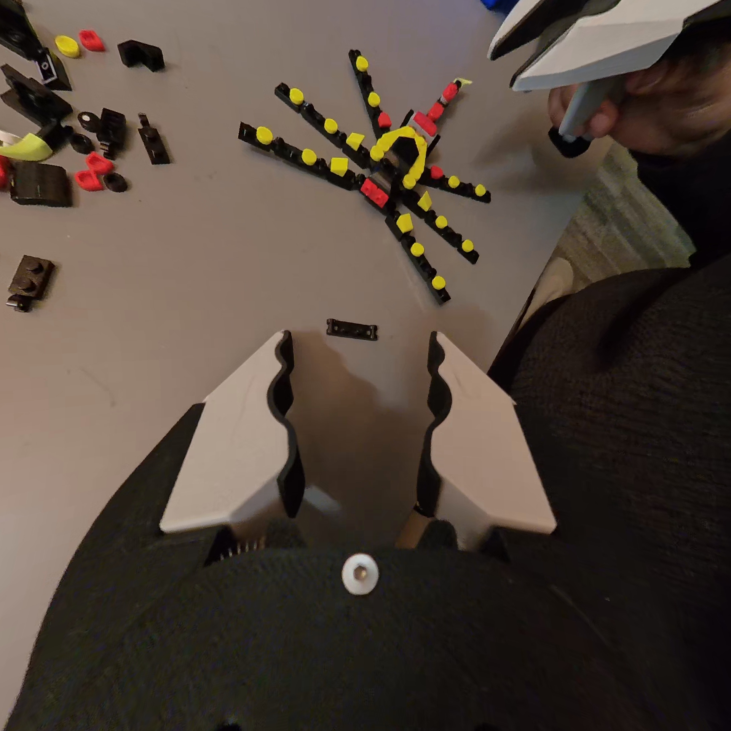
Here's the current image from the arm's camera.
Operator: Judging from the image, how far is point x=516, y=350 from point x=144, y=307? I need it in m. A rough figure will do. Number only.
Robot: 0.22
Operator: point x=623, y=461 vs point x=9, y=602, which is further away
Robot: point x=623, y=461
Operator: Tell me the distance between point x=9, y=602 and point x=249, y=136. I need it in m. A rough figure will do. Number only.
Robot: 0.21
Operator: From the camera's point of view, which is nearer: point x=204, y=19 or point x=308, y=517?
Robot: point x=308, y=517
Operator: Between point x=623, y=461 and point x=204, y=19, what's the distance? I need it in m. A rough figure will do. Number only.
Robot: 0.33
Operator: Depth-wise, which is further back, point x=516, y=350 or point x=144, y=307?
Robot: point x=516, y=350
